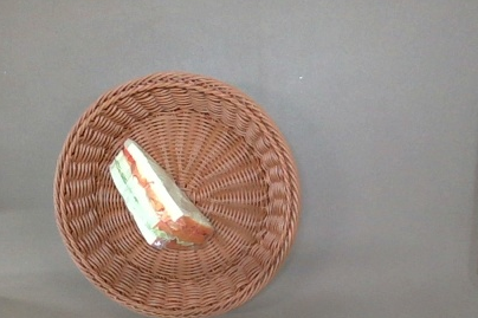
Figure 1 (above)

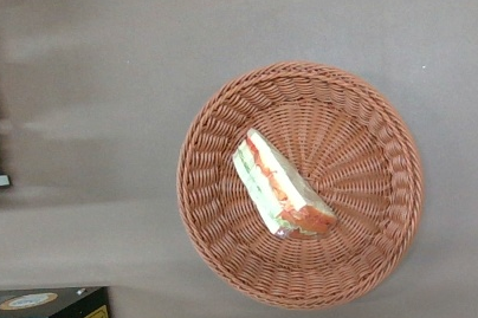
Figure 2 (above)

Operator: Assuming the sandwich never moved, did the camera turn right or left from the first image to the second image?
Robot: left
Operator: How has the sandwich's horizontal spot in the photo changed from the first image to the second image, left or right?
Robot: right
